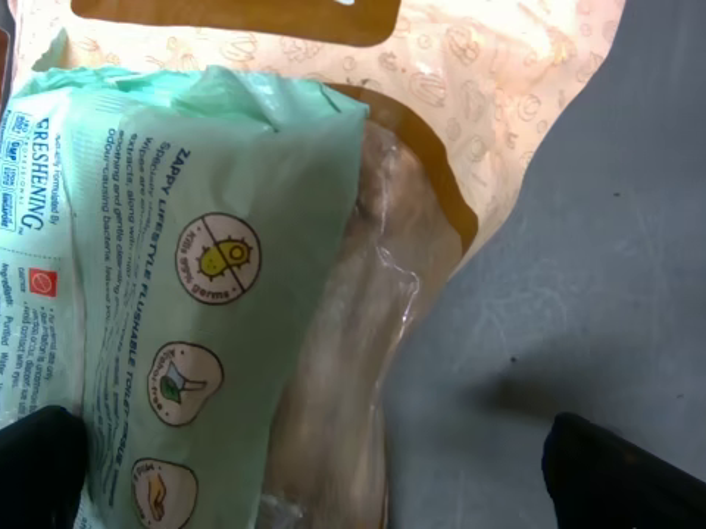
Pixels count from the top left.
quick q: the point at (494, 372) under 20 centimeters from the cam?
A) Yes B) No
Answer:
A) Yes
Tell me whether the point at (650, 445) is closer to the camera than the point at (222, 185).
A) No B) Yes
Answer:
A) No
please estimate depth for the point at (118, 63)
A) 9.7 centimeters B) 5.4 centimeters
Answer:
A) 9.7 centimeters
From this vantage point, how far off is the point at (344, 341)?
A) 18.7 centimeters B) 9.1 centimeters
Answer:
B) 9.1 centimeters
How far off is the point at (405, 52) from whoever took this picture?
A) 9.3 centimeters B) 60.5 centimeters C) 17.3 centimeters D) 32.3 centimeters
Answer:
A) 9.3 centimeters
